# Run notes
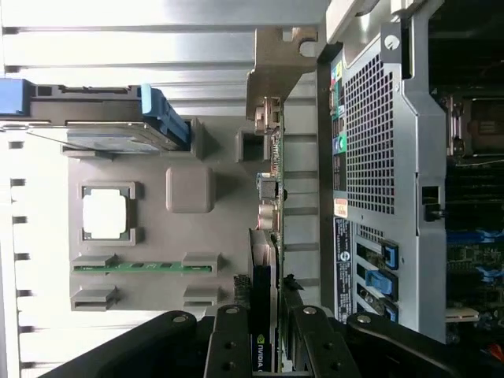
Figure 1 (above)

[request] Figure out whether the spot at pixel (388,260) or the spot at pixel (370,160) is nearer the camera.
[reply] spot at pixel (388,260)
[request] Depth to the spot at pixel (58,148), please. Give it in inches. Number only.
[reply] 13.1
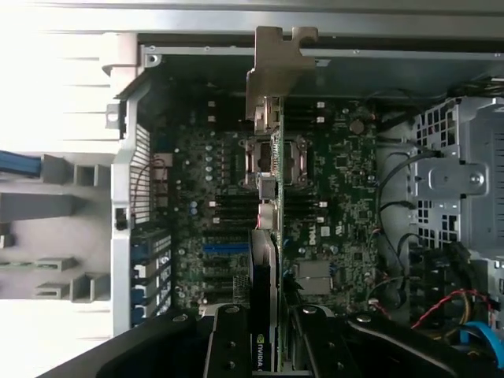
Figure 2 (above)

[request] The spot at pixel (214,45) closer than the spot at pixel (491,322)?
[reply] yes
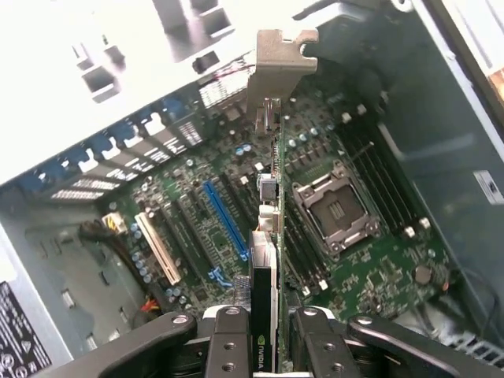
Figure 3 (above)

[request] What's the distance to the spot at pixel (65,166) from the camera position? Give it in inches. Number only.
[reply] 9.5
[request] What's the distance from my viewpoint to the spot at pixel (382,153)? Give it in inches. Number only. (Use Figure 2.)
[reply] 17.6
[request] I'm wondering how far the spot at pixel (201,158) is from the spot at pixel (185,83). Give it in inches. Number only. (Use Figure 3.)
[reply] 6.0
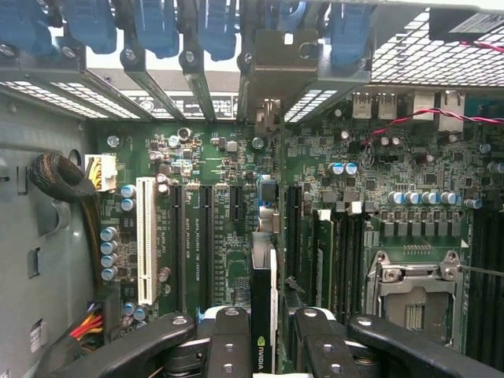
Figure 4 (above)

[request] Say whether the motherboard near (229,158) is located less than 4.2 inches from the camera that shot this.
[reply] no
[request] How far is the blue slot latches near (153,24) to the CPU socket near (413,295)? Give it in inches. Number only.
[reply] 9.5
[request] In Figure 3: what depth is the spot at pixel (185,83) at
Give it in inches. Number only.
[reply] 8.2
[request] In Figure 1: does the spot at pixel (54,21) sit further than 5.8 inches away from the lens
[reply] yes
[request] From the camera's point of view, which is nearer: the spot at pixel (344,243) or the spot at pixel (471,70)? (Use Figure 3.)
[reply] spot at pixel (471,70)
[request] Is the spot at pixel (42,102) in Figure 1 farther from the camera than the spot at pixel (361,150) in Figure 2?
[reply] no
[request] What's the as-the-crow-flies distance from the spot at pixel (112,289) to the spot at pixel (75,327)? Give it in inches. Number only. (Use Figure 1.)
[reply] 2.6
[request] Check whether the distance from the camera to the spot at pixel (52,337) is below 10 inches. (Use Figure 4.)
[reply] yes
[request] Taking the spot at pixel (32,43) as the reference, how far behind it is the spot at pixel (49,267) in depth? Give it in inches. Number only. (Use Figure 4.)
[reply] 2.9
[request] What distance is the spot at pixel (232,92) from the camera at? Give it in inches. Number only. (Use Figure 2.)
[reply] 16.6
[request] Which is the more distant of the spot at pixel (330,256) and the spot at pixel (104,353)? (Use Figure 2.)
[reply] spot at pixel (330,256)
